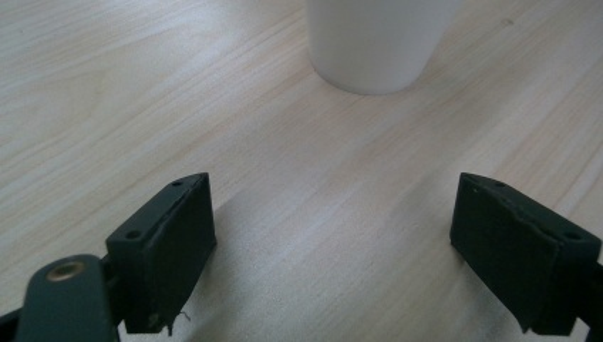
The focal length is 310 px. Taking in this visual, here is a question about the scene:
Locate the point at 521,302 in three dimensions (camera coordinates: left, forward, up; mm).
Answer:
(-48, 67, -29)

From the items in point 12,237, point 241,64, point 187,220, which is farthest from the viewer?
point 241,64

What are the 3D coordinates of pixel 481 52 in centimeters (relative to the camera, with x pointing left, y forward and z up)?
(-8.7, 14.9, 5.8)

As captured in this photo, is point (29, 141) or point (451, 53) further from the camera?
point (451, 53)

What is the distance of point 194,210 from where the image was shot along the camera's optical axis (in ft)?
0.260

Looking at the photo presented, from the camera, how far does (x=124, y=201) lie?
0.371 feet

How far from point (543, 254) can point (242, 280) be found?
0.079 m

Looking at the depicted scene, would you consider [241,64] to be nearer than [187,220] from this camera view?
No

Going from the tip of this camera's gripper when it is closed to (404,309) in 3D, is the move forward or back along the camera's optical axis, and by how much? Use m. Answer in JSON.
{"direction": "back", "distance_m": 0.021}

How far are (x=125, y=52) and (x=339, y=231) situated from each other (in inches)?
5.27

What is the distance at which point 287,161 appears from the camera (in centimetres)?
12.0

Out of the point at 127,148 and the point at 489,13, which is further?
the point at 489,13

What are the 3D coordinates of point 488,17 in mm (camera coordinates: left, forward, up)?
(-99, 162, 81)

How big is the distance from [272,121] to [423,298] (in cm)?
8.5

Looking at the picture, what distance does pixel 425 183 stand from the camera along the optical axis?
114 mm

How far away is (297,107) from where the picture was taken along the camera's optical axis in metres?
0.133

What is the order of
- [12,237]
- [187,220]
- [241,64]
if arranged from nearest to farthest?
[187,220] → [12,237] → [241,64]

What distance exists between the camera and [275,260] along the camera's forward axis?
101 millimetres

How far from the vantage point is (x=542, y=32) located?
0.513 feet

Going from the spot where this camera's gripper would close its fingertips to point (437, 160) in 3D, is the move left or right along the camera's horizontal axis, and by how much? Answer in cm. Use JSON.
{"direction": "right", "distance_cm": 4.3}

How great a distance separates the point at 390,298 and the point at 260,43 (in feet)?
0.416

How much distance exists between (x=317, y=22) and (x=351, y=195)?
6.9cm

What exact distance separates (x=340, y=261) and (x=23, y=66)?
0.171 meters

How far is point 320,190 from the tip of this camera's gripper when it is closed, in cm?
0.3

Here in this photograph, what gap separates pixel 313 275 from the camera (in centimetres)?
9.8

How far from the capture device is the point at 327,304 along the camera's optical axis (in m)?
0.093

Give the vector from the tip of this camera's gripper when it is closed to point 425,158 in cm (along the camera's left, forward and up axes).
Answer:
(-3.8, 0.6, 1.2)
